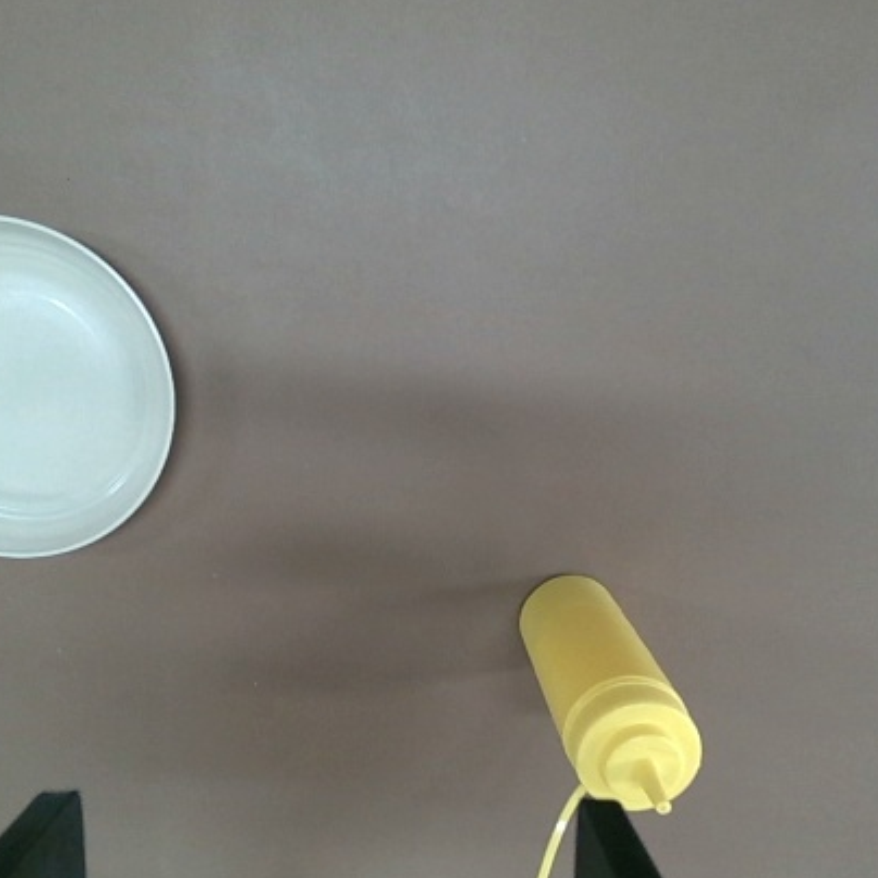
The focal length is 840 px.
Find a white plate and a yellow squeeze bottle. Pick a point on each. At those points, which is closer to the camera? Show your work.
White plate: at (3, 387), depth ~ 50.0 cm
Yellow squeeze bottle: at (631, 737), depth ~ 39.4 cm
Comparison: 39.4 < 50.0
Answer: yellow squeeze bottle
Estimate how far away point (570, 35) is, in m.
0.458
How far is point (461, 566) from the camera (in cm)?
54.7
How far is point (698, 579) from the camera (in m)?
0.555
